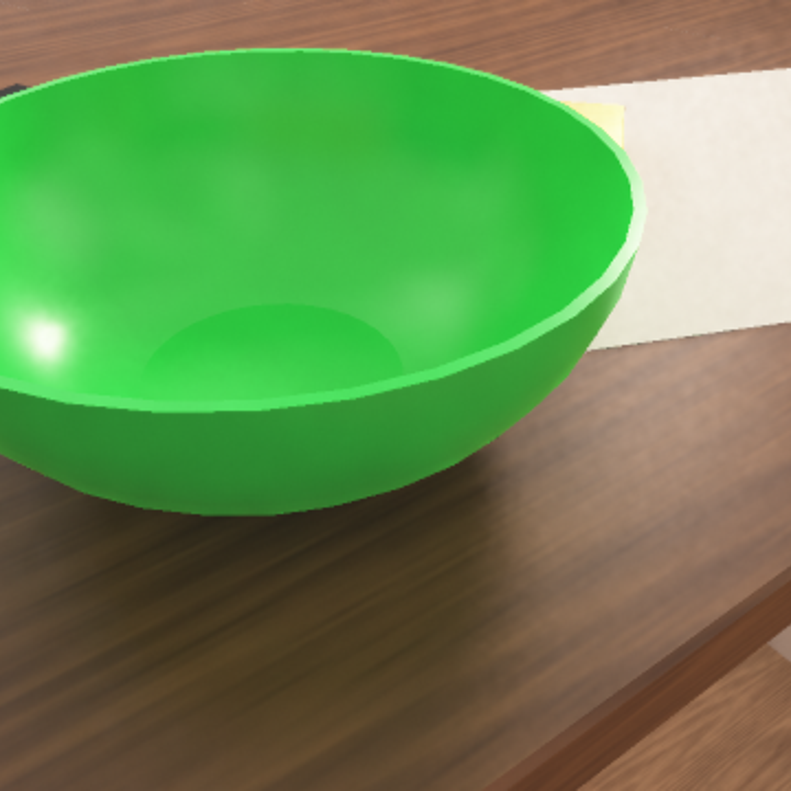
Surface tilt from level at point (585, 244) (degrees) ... 69 degrees
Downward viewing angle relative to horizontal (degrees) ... 38 degrees
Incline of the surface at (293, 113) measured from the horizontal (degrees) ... 70 degrees
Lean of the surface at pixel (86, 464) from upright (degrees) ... 20 degrees
